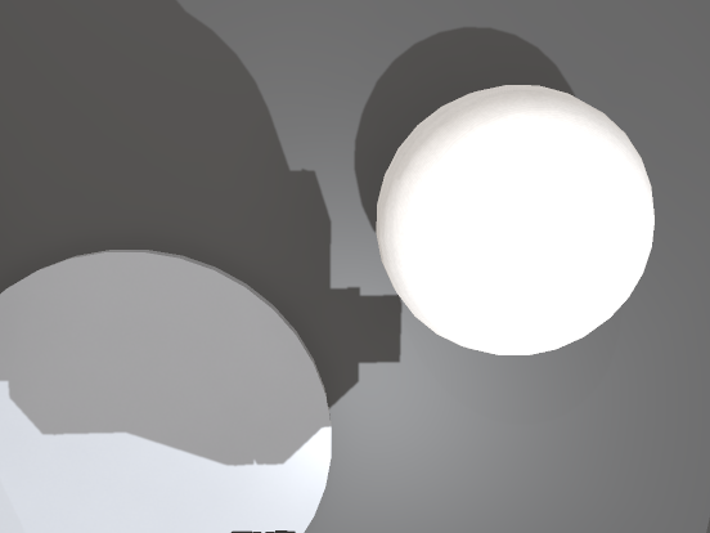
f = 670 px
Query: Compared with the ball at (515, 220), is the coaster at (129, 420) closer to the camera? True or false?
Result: false
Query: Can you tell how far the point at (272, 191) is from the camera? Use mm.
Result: about 167 millimetres
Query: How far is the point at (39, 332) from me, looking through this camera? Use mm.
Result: about 165 millimetres
